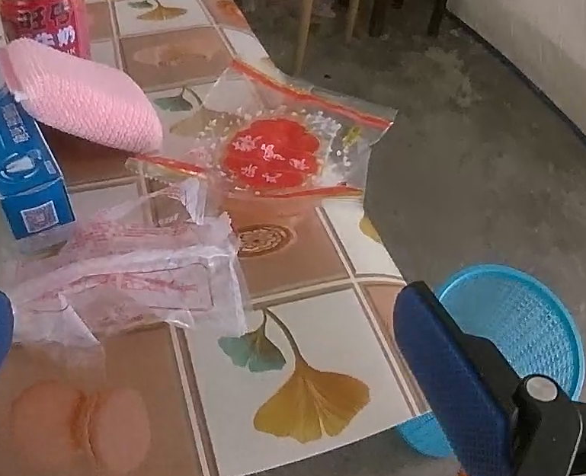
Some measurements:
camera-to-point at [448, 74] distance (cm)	141.5
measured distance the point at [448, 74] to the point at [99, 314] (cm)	146.6
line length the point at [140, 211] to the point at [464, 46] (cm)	168.2
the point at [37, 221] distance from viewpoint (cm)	20.8
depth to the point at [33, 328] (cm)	18.9
